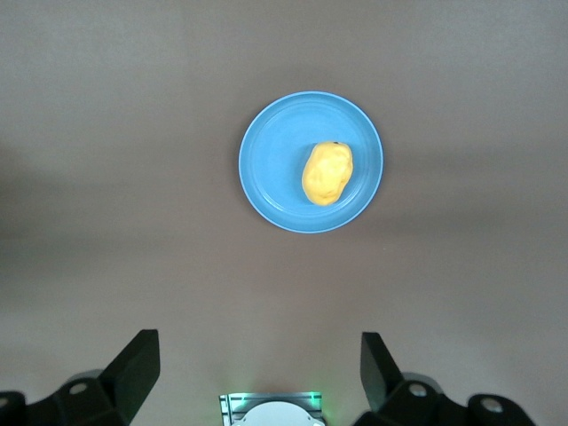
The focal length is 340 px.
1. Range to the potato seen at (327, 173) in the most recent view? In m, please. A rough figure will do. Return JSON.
{"estimate_m": 0.45}
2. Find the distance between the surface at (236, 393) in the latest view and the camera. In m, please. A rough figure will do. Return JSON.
{"estimate_m": 0.65}
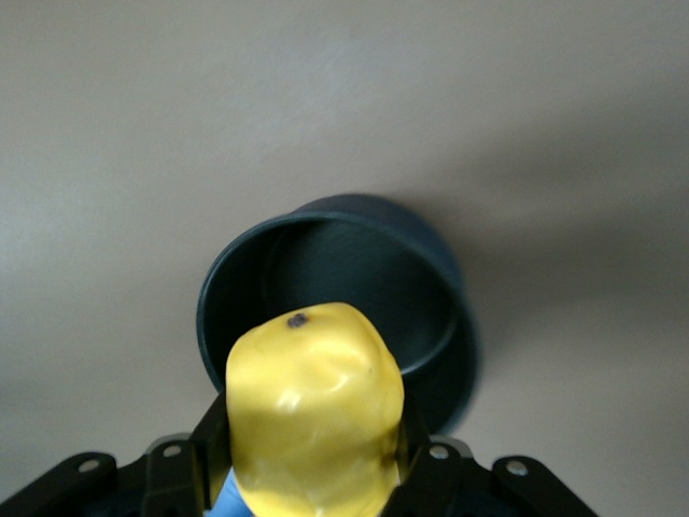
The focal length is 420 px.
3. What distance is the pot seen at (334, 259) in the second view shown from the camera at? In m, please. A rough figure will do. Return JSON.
{"estimate_m": 0.31}
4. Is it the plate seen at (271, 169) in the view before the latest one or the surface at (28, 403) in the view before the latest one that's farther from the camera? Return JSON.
{"estimate": "surface at (28, 403) in the view before the latest one"}
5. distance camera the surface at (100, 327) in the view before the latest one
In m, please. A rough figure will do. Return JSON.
{"estimate_m": 0.60}
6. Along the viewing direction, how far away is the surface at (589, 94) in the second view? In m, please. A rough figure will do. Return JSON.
{"estimate_m": 0.24}
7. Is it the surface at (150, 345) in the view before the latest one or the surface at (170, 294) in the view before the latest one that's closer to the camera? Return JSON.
{"estimate": "surface at (150, 345) in the view before the latest one"}
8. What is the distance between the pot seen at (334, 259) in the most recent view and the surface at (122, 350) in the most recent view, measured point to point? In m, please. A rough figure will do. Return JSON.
{"estimate_m": 0.24}
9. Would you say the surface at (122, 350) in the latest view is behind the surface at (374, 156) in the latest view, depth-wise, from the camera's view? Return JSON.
{"estimate": true}
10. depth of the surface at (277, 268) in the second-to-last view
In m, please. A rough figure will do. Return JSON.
{"estimate_m": 0.55}
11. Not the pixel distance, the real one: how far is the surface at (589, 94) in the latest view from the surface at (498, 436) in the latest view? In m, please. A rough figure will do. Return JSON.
{"estimate_m": 0.25}
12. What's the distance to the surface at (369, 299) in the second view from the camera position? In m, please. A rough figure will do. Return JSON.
{"estimate_m": 0.31}
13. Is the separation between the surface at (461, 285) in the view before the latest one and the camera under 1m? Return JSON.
{"estimate": true}
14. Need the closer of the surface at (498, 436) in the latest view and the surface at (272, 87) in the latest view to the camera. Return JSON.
{"estimate": "surface at (272, 87) in the latest view"}
